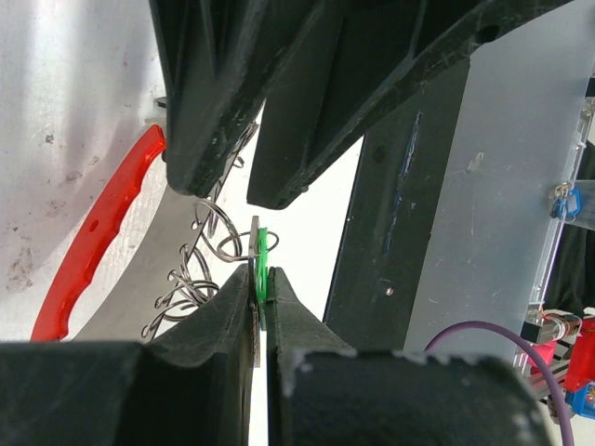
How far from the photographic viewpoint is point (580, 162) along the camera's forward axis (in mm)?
736

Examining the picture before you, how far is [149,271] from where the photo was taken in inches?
8.93

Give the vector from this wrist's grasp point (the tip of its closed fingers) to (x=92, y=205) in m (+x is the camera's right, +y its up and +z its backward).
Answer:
(-0.093, 0.028, -0.053)

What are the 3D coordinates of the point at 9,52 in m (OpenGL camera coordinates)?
(-0.125, 0.074, -0.167)

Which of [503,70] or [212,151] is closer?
[212,151]

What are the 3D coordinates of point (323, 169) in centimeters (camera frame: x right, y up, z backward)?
(0.8, 1.6, -12.5)

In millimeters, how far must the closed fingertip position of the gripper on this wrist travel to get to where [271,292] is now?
35

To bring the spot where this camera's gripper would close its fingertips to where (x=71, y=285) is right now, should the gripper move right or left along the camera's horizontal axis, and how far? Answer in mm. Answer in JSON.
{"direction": "left", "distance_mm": 88}

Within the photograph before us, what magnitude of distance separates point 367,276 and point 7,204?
0.282 metres

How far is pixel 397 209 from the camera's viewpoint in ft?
1.249

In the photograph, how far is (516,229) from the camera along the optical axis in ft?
1.933

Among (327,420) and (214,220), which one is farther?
(214,220)

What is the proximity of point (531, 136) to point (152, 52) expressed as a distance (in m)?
0.530

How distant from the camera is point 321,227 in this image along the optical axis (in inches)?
12.59

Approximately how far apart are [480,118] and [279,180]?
0.398 metres

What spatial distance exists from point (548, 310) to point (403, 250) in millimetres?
557

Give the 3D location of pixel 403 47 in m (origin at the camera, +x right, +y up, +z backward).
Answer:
(0.026, 0.044, -0.102)

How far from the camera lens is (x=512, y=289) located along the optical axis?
0.631m

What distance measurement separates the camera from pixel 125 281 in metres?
0.220

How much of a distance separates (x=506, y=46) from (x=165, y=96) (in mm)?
413

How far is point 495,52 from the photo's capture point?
0.448 meters

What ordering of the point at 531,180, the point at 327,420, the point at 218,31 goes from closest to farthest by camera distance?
the point at 327,420 → the point at 218,31 → the point at 531,180

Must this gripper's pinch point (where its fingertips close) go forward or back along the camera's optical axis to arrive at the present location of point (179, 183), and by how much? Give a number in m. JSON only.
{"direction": "back", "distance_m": 0.038}

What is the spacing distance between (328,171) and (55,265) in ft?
0.645

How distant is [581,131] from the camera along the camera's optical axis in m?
0.700

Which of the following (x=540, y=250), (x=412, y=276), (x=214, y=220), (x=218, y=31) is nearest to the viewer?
(x=218, y=31)

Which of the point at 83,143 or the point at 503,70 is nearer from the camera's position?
the point at 83,143
